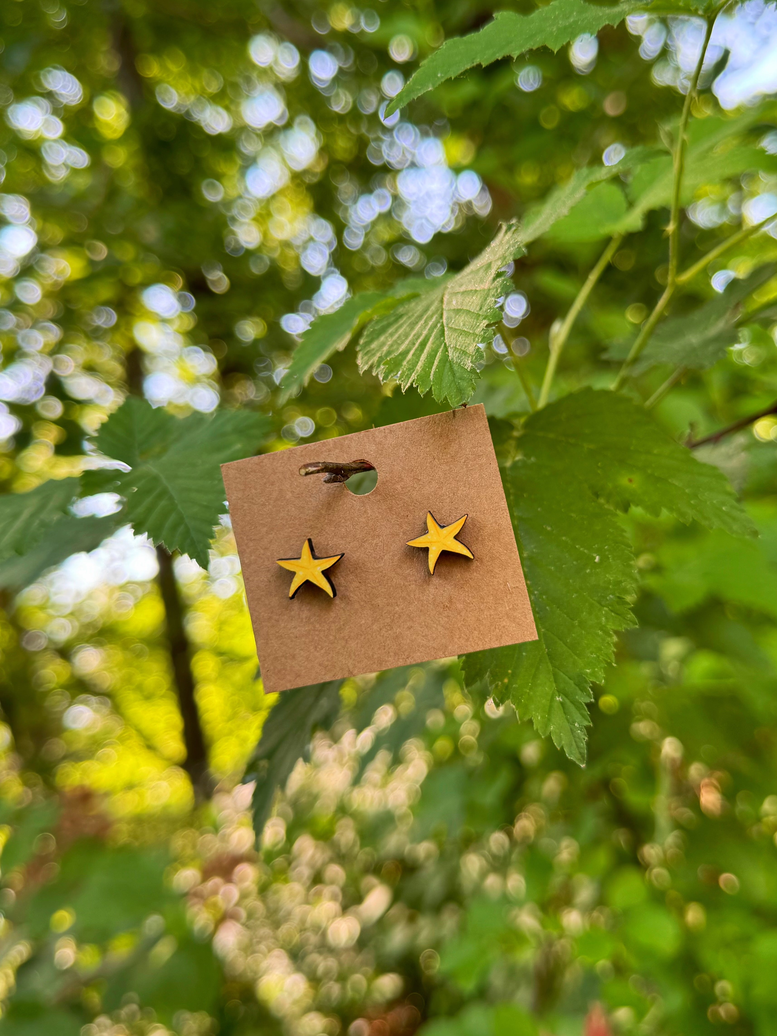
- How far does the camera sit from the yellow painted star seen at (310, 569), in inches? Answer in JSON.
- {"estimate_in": 6.1}
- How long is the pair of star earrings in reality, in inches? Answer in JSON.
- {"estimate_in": 1.3}
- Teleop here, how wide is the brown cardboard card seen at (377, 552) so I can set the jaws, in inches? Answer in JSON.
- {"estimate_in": 2.0}
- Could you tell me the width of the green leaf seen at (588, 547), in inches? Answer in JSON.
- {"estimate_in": 2.0}
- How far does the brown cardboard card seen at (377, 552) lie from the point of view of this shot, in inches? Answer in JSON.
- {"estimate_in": 6.2}
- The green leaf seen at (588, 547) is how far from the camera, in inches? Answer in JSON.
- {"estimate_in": 6.7}
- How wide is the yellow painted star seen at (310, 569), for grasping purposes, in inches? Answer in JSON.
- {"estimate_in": 0.5}
